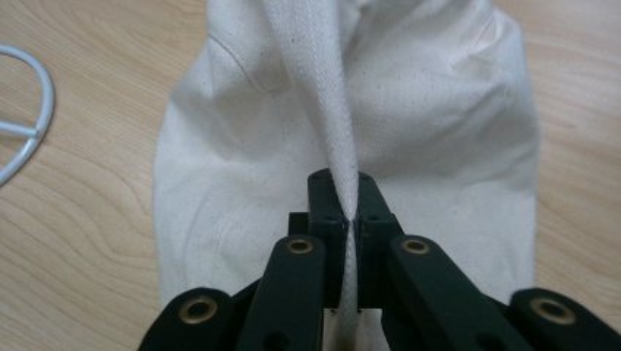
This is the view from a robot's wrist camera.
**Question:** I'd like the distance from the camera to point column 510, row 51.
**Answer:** 0.12m

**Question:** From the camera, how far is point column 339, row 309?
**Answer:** 0.08m

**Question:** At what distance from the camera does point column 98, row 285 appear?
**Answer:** 0.16m

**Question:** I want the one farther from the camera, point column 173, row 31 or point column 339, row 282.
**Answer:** point column 173, row 31

